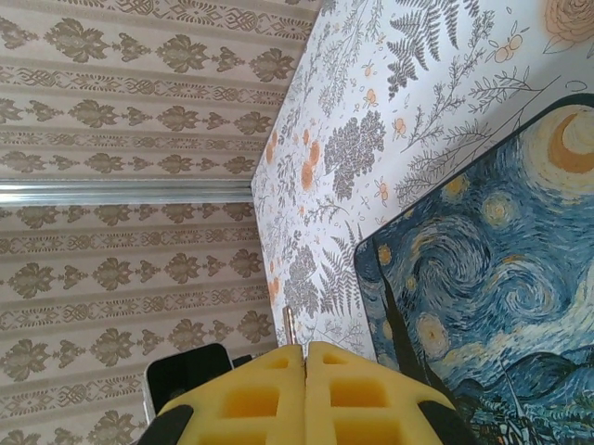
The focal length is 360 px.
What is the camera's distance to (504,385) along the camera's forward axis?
0.489 feet

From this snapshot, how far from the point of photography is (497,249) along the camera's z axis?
14.9cm

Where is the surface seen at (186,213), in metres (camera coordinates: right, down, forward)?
(-0.259, -0.019, 0.826)

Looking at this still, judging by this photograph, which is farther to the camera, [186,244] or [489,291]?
[186,244]

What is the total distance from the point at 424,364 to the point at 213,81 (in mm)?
536

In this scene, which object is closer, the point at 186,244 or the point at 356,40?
the point at 356,40

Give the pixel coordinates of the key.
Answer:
(289, 326)

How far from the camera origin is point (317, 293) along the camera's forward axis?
19.71 inches

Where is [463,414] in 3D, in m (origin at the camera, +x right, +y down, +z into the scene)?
(0.078, 0.091, 0.170)

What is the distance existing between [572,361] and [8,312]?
2.662 ft

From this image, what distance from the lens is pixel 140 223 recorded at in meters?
0.78

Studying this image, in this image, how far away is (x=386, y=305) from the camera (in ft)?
0.73

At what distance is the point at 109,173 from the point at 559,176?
79.7cm

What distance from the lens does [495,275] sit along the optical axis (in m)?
0.15

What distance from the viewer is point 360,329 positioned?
398mm

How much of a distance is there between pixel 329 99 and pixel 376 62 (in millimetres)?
102

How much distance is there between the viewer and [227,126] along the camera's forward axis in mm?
692

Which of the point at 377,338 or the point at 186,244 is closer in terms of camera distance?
the point at 377,338
